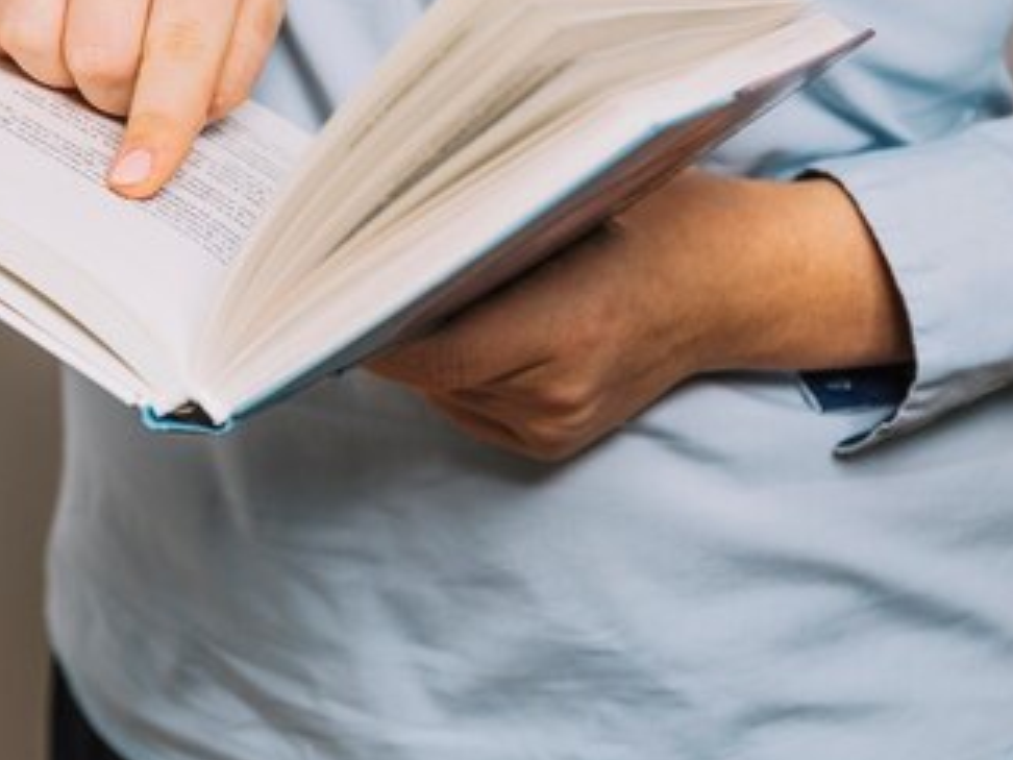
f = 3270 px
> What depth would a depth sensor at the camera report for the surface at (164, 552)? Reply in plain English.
The surface at (164, 552) sits about 101.1 centimetres away.
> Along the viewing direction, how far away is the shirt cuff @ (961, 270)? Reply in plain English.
It's 89.6 centimetres away.
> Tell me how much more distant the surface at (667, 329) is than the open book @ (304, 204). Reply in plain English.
11.5 centimetres more distance.
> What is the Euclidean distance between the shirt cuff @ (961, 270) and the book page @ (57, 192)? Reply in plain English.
It's about 26.5 centimetres.
